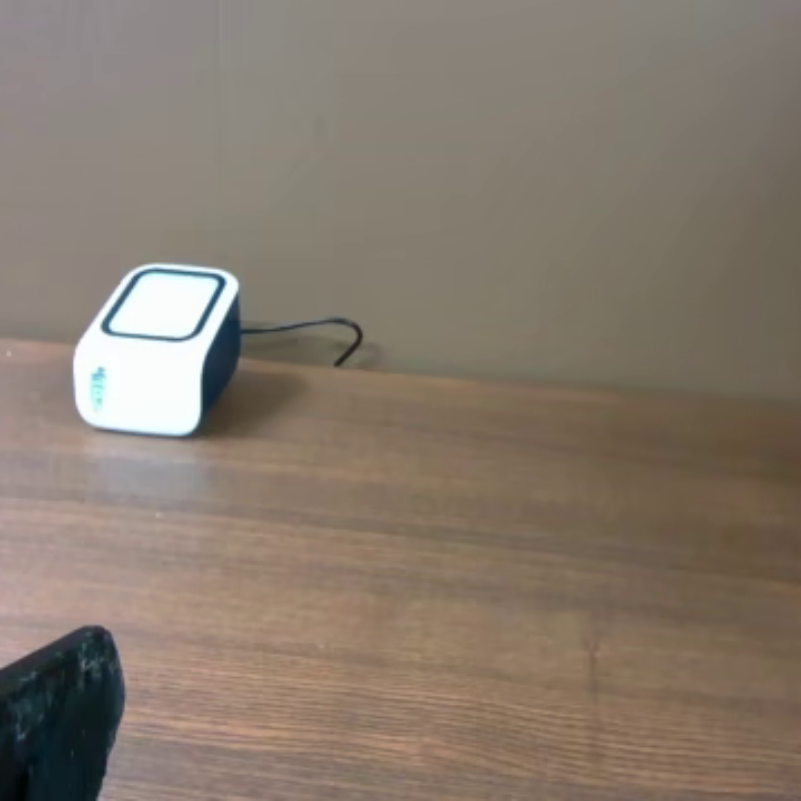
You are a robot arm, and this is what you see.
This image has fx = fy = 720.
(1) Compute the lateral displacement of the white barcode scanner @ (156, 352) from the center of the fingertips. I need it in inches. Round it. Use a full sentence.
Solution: I need to move sideways to line up with the white barcode scanner @ (156, 352), and the move is 8 inches left.
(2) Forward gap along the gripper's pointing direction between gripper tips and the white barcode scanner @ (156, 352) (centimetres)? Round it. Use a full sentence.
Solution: Looking down the gripper's axis, the fingertips are behind the white barcode scanner @ (156, 352) by 38 centimetres.
